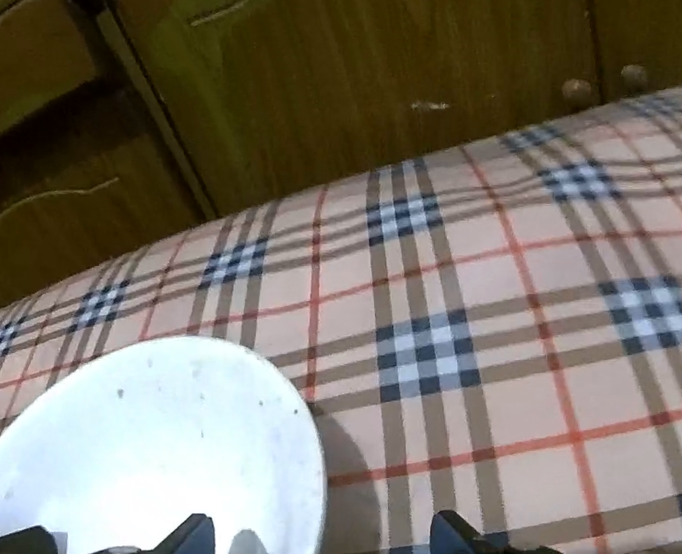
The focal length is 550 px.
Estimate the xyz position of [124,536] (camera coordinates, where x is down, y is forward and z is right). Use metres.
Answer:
(0.098, 0.182, -0.085)

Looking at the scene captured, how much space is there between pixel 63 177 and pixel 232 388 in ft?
1.42

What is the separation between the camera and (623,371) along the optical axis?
0.19 meters

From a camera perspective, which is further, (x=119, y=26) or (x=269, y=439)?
(x=119, y=26)

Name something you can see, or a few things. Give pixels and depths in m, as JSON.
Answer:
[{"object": "peach plaid cloth", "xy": [609, 334], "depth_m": 0.204}]

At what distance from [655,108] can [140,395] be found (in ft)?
1.26

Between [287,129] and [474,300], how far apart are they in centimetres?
29.2

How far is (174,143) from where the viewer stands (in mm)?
485

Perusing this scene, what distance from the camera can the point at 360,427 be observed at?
0.678 feet

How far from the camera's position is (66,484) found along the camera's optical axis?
186 millimetres

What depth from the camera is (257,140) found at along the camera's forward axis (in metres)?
0.48

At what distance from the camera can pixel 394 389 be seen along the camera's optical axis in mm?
216

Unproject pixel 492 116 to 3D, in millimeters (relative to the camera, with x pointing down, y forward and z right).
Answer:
(-144, 450, 130)

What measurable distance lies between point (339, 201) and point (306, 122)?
15.7 cm

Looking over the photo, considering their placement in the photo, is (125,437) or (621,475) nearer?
(621,475)

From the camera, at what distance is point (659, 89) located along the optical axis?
0.41 meters

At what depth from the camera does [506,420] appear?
19.0cm

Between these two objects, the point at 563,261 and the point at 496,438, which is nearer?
the point at 496,438
